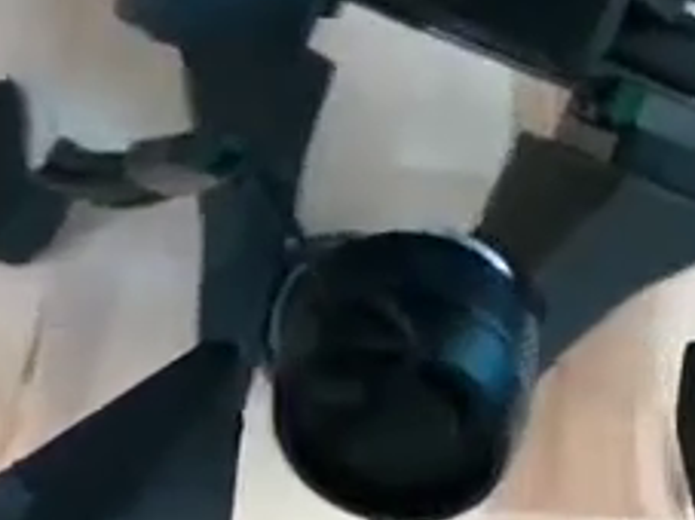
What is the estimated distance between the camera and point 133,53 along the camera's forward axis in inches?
8.87

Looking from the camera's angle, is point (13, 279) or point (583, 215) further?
point (13, 279)

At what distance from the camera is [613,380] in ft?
0.76

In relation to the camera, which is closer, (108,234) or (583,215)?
(583,215)

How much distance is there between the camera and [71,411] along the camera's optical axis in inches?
8.46

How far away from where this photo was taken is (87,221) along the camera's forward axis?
0.22 m

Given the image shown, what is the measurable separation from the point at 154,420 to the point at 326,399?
0.070ft

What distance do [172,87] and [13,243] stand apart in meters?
0.05

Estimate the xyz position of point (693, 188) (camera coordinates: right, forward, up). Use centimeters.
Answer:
(5.2, 14.7, 1.1)

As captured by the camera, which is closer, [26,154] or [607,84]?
[607,84]

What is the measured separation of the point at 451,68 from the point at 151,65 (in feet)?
0.23

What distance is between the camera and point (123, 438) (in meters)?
0.08

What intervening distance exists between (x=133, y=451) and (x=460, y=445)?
3.5cm

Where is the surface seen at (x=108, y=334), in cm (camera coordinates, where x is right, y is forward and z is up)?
(-5.1, 21.8, -1.6)

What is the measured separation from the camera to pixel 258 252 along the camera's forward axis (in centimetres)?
15.6

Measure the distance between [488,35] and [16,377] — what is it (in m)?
0.12

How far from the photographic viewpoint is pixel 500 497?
0.23 m

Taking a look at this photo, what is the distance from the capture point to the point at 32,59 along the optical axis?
222 millimetres

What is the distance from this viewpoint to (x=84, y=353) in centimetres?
21.7

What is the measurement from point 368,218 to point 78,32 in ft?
0.25

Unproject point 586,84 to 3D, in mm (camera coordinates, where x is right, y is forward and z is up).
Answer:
(38, 157, 28)
